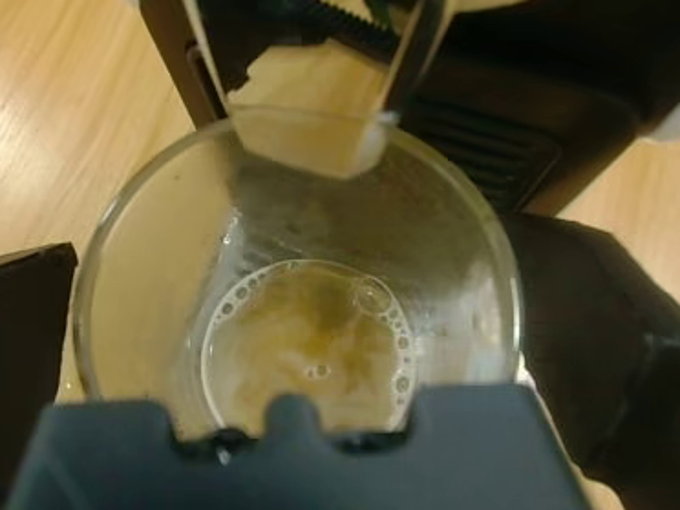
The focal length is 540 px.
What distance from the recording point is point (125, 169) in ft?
0.710

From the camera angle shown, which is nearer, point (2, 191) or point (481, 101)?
point (481, 101)

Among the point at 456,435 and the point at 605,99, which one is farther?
the point at 605,99

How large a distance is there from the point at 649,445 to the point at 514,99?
5.5 centimetres

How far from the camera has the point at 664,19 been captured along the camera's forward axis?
0.235ft

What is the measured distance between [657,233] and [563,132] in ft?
0.484

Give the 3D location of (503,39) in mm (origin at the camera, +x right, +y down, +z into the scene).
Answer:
(22, -29, 79)

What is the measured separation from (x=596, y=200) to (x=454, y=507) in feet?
0.638

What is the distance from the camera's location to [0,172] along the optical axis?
8.43 inches

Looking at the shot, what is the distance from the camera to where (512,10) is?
0.073m

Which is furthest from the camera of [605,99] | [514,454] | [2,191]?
[2,191]

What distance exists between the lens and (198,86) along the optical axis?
0.102 meters

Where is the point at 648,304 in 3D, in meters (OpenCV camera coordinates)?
(0.044, 0.007, 0.083)

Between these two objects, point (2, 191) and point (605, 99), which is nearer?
point (605, 99)

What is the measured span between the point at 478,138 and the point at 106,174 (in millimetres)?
167

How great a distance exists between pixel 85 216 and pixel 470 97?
0.171 meters

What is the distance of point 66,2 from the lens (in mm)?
246

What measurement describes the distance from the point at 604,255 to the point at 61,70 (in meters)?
0.231

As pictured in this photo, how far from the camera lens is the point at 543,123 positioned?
9.0 centimetres

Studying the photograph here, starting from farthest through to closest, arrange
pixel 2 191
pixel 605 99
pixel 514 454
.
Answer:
pixel 2 191 → pixel 605 99 → pixel 514 454

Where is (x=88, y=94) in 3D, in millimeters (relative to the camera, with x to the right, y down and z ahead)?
(-109, -70, 229)

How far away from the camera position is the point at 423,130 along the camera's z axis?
0.101 m

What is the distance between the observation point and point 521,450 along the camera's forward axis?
0.175 feet
